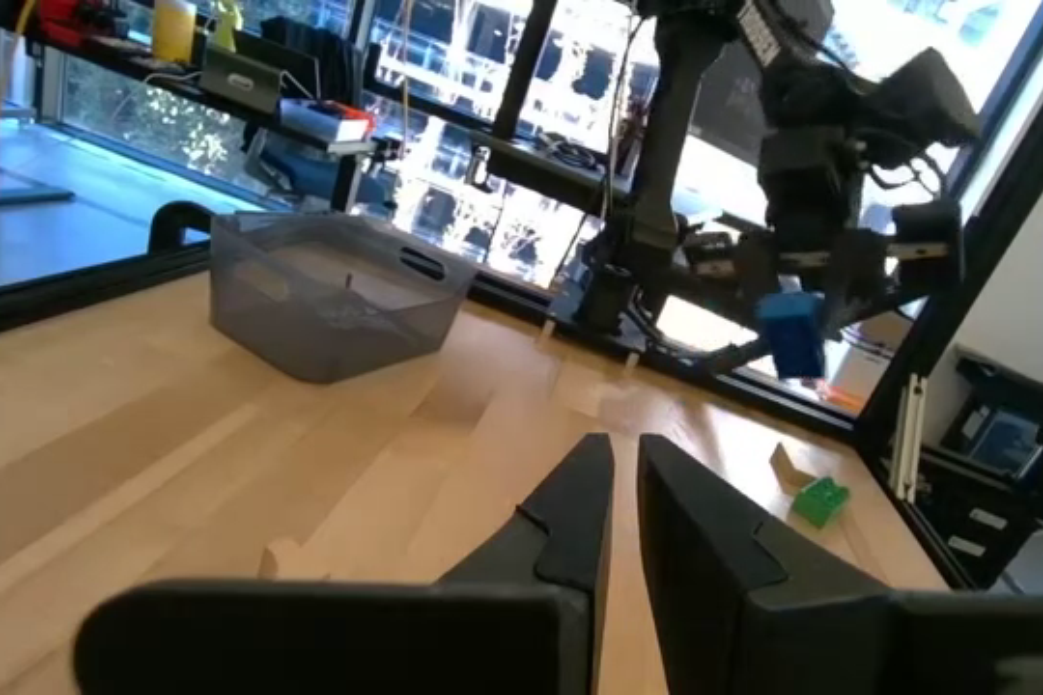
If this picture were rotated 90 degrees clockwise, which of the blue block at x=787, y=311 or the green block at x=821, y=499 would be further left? The green block
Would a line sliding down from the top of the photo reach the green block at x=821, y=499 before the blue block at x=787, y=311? No
